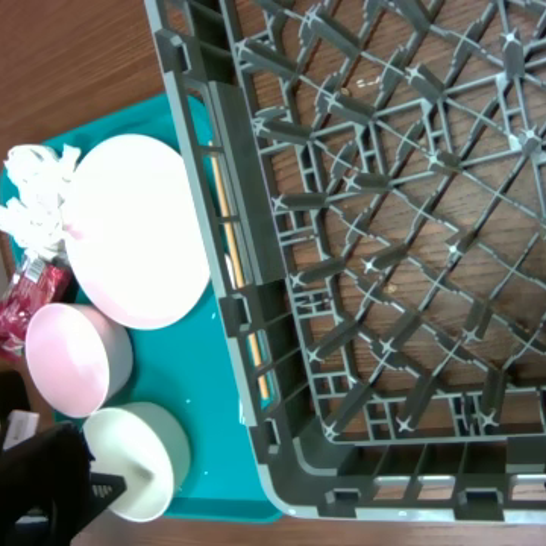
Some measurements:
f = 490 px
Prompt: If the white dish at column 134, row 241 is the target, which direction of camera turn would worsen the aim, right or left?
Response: right

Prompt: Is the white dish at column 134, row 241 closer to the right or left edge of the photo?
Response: left

